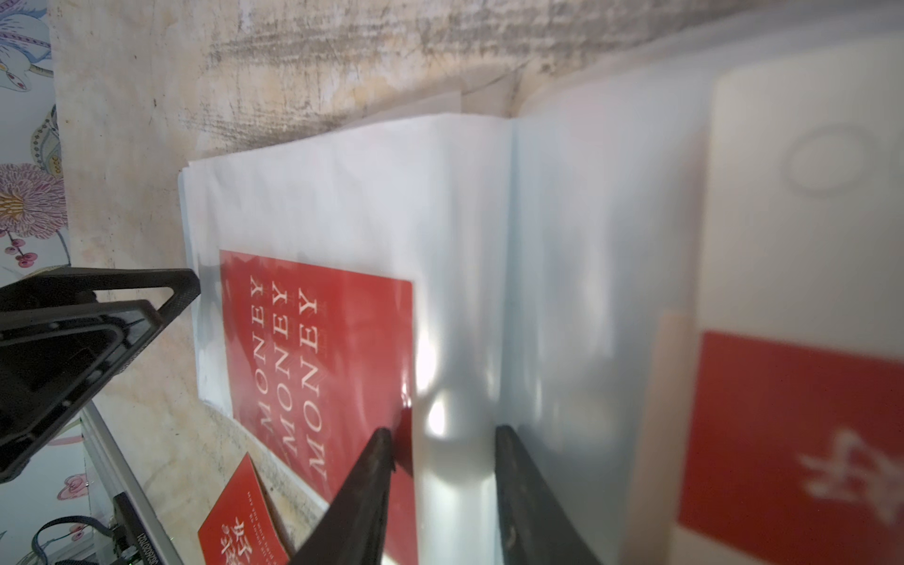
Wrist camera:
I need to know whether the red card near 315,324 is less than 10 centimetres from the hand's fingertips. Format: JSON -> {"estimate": true}
